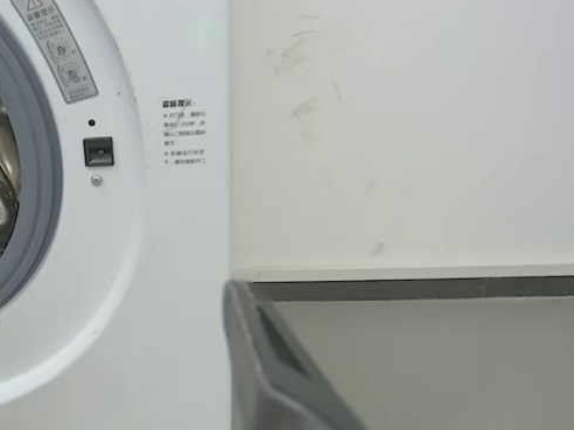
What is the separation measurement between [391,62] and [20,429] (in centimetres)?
79.6

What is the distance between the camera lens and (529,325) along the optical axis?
1.144 m

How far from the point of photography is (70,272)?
0.462 metres

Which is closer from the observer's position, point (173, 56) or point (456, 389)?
point (173, 56)

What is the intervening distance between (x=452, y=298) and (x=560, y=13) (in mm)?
498

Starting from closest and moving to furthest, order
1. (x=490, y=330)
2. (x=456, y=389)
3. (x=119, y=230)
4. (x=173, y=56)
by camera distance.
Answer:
(x=173, y=56), (x=119, y=230), (x=456, y=389), (x=490, y=330)

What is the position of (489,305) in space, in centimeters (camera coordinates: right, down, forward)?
(35.5, 17.1, 120.4)

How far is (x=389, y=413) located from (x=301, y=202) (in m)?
0.383

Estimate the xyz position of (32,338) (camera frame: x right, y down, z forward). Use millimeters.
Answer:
(-223, 111, 479)

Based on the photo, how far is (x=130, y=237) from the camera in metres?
0.451

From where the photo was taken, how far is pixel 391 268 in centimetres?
116.2

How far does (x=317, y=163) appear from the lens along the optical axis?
106.8cm

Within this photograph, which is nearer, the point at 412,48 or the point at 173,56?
the point at 173,56

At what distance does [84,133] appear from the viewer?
42.1 centimetres

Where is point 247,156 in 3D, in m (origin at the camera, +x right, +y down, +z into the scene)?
(-0.068, -0.099, 1.023)

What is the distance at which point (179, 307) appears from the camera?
46.7cm

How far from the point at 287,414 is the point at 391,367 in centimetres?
95.9

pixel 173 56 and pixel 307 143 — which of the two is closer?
pixel 173 56

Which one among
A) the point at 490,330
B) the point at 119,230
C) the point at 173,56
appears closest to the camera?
the point at 173,56

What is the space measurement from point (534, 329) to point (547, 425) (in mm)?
255

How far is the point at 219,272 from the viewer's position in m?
0.459

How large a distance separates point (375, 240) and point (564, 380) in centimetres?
35.2

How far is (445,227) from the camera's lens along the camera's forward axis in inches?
45.23
